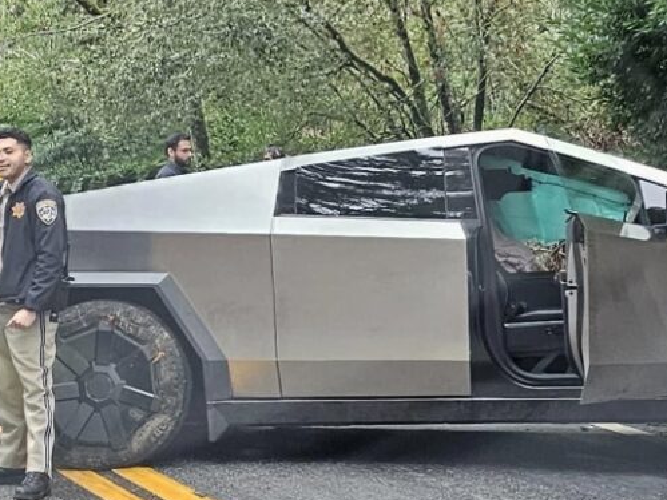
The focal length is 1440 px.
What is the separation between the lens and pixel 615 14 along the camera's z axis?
501 inches

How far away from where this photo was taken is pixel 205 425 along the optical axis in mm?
7194

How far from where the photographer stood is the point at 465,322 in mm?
6834

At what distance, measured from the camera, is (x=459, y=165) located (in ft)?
23.3

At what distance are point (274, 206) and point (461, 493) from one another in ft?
5.46

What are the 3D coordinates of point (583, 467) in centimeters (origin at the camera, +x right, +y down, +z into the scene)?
(124, 107, 707)

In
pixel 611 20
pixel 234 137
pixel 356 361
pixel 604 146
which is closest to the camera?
pixel 356 361

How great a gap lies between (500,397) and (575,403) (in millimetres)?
356

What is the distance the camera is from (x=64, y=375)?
23.2 ft

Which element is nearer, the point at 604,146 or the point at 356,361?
the point at 356,361

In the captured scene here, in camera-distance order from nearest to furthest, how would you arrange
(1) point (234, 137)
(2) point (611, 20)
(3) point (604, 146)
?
(2) point (611, 20) → (3) point (604, 146) → (1) point (234, 137)

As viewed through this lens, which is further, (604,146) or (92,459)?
(604,146)

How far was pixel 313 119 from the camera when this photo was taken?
715 inches

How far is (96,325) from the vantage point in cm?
699

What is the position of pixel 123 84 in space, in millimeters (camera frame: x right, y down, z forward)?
(-2609, -2057, 18055)

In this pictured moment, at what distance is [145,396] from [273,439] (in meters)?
1.18

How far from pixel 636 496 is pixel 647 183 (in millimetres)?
1567

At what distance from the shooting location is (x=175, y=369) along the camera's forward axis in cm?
699

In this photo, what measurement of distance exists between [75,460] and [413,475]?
166cm

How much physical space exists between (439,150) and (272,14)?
32.5 feet

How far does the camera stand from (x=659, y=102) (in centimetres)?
1348

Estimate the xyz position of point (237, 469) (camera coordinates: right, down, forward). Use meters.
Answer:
(-0.47, 1.08, 7.13)

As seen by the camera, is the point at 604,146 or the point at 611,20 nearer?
the point at 611,20
